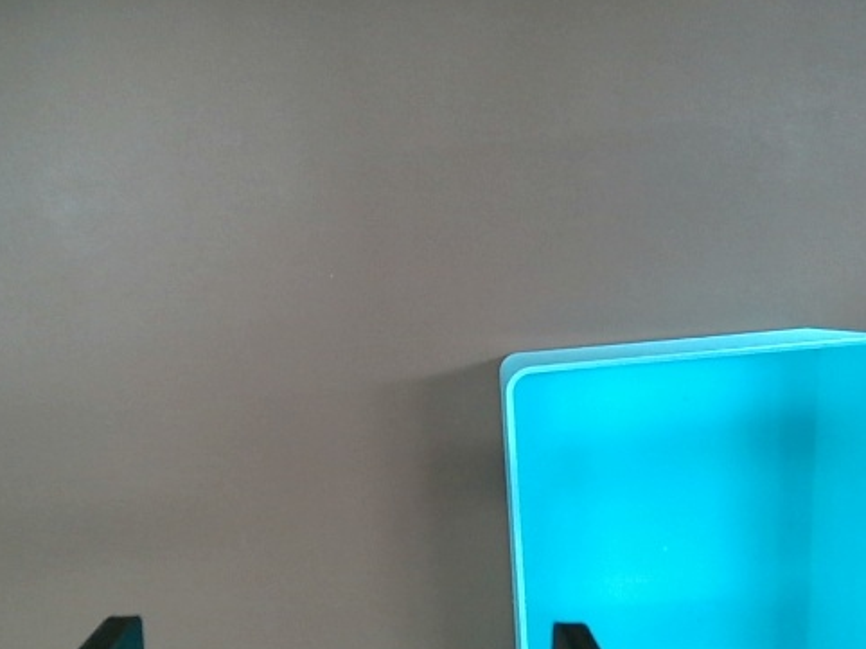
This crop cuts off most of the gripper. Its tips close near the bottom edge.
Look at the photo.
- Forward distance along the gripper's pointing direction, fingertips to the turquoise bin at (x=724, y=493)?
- 13.1in
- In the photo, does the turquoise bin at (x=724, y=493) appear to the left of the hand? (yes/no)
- no
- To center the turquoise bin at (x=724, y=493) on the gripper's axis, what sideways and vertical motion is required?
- 9.9in right, 2.3in down
